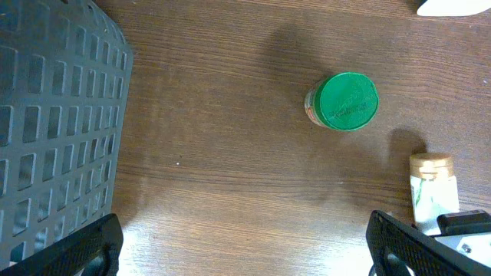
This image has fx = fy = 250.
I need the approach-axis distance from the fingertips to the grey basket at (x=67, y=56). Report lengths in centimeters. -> About 14.8 centimeters.
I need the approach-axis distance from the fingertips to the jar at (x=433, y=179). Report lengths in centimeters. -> About 19.7 centimeters.
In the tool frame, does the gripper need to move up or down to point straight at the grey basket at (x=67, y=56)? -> Up.
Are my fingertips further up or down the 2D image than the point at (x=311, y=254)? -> Up.
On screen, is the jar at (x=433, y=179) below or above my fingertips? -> Above.
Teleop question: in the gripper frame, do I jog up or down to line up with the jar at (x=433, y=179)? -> Down.
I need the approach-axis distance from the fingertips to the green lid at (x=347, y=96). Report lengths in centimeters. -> About 19.9 centimeters.
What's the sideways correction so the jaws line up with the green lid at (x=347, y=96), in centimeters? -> Right by 11.2 centimeters.
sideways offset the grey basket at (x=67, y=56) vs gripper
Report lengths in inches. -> Left by 6.0 inches.
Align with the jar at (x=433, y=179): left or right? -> Right.
